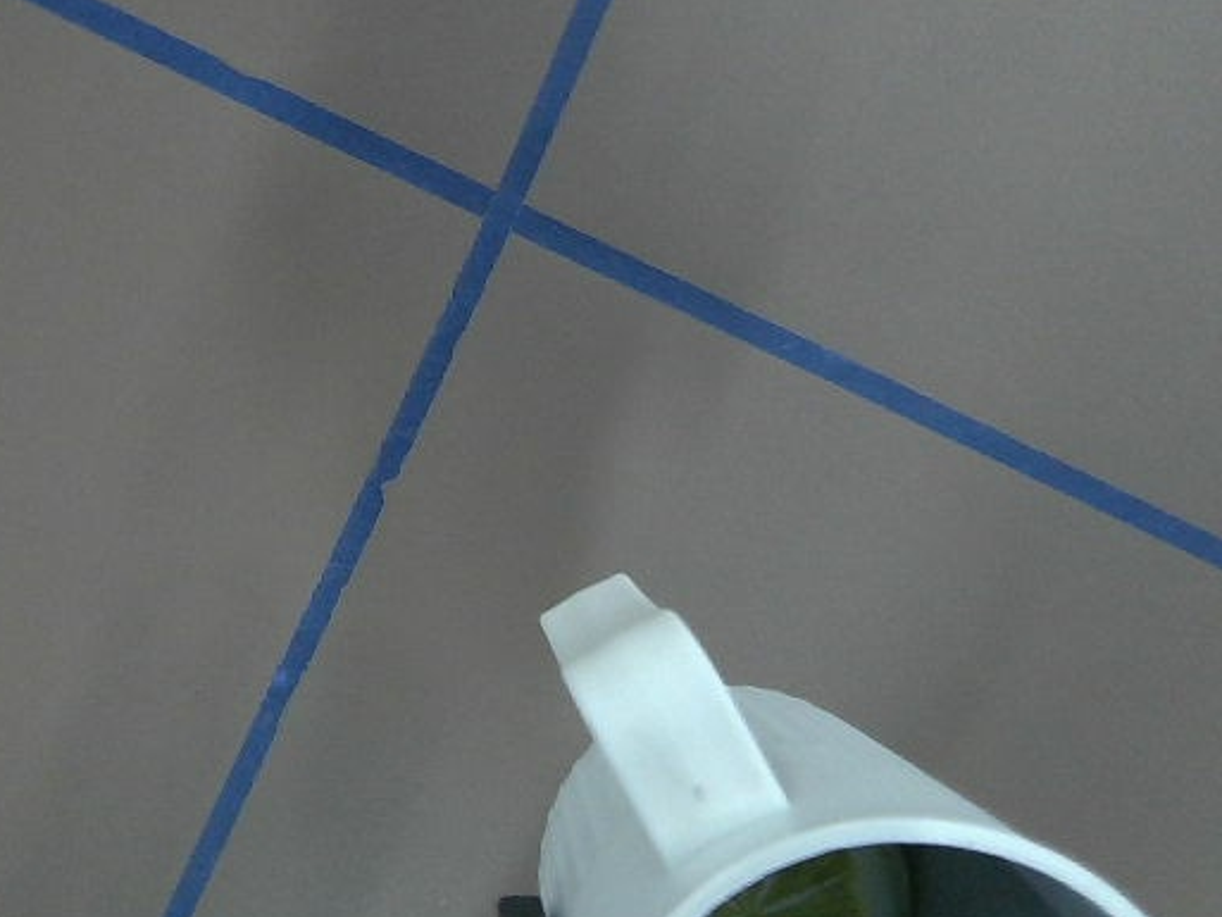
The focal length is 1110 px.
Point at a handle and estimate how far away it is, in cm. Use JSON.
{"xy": [668, 725], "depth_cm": 15.3}
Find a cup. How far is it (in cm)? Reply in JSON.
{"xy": [708, 784], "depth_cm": 14.6}
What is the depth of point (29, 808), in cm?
41.2
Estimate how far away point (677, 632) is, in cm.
15.8
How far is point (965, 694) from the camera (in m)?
0.416
